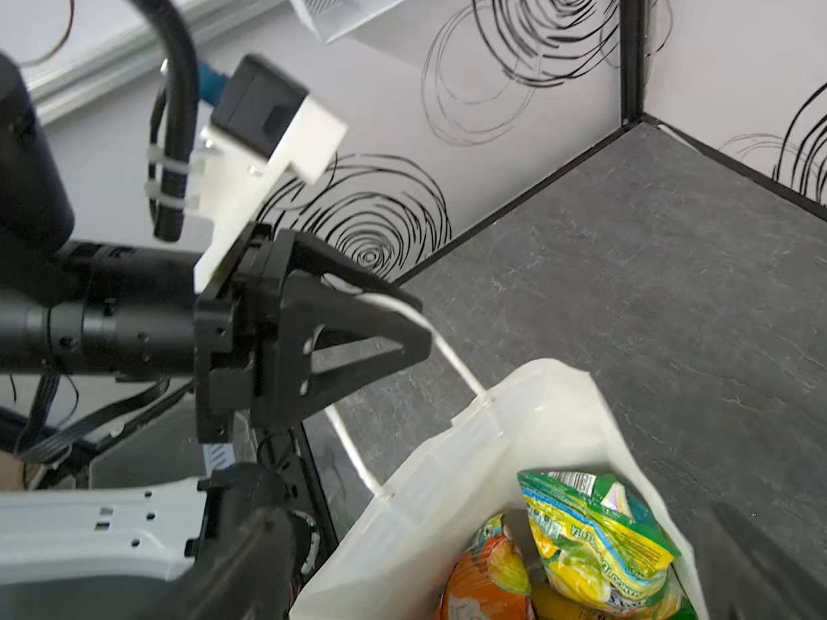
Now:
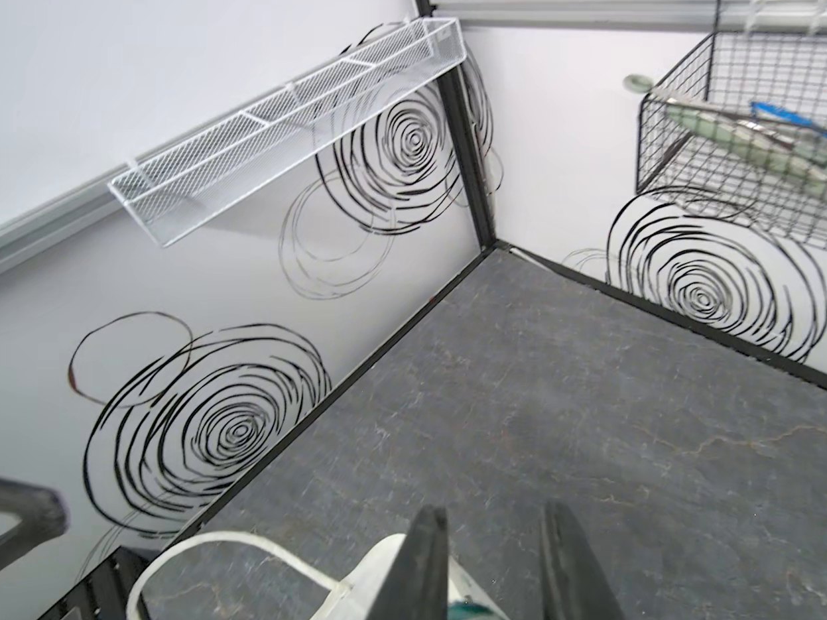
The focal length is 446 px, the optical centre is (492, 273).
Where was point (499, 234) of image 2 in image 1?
[648, 107]
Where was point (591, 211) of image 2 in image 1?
[779, 86]
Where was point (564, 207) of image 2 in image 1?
[741, 78]
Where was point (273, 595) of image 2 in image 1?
[390, 399]
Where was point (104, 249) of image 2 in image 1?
[269, 46]
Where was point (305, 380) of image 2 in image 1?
[429, 223]
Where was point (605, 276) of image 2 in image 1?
[772, 170]
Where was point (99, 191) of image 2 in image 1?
out of view
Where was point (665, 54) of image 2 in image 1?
out of view
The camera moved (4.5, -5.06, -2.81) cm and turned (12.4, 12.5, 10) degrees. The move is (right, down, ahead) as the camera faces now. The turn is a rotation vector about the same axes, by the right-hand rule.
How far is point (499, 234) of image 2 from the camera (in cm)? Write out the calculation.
Same point in image 1: (648, 107)
Lens distortion: small, but non-square pixels can throw off triangulation
Depth ≈ 92.9 cm
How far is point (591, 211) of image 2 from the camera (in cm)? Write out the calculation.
Same point in image 1: (779, 86)
Lens distortion: small, but non-square pixels can throw off triangulation
Depth ≈ 73.9 cm
